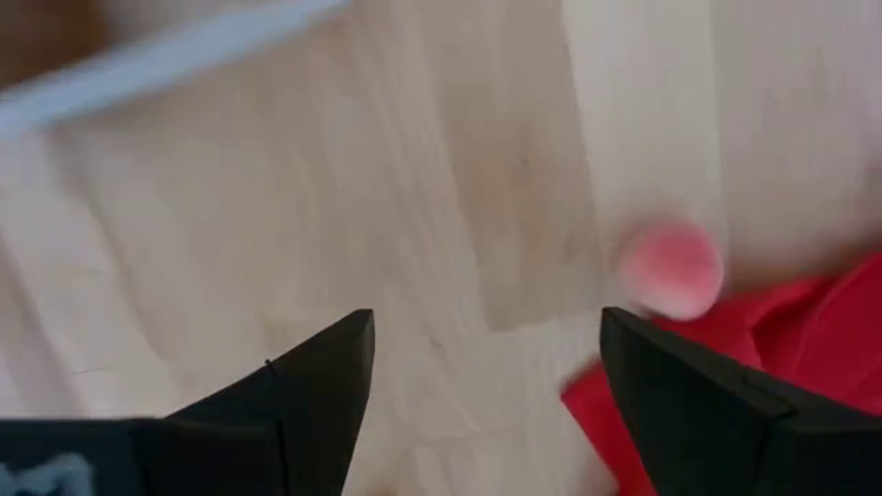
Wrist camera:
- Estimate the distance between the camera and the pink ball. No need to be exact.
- about 0.15m
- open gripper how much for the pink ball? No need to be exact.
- about 0.04m
